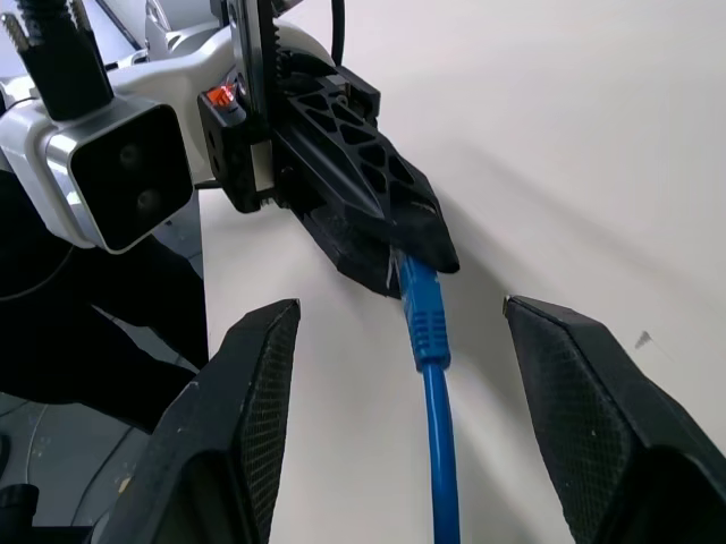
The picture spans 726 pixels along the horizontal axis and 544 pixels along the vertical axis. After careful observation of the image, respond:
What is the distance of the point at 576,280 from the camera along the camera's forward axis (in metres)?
0.168

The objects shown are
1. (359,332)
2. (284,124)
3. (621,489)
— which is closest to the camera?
(621,489)

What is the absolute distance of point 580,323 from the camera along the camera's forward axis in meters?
0.077

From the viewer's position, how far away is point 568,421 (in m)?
0.072

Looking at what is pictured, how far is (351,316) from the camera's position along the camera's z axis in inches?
8.06

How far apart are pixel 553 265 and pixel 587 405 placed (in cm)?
11.9

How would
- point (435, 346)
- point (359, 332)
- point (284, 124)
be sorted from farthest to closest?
point (359, 332)
point (284, 124)
point (435, 346)

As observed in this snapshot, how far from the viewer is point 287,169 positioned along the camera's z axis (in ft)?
0.501

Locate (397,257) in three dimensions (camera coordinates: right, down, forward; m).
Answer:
(0.011, -0.004, 0.118)

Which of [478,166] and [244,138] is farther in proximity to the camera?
[478,166]

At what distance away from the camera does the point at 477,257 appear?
0.640 ft

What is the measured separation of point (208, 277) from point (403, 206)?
0.648 feet

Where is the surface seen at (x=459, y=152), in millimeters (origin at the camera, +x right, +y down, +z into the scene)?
(55, -64, 240)

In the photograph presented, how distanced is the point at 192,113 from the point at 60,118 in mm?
43

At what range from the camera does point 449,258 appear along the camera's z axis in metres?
0.110

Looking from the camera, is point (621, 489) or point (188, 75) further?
point (188, 75)

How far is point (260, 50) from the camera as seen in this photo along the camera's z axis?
0.130 metres

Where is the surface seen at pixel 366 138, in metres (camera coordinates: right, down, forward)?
(0.003, -0.039, 0.130)

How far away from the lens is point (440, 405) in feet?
0.320

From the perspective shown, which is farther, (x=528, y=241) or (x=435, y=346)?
(x=528, y=241)
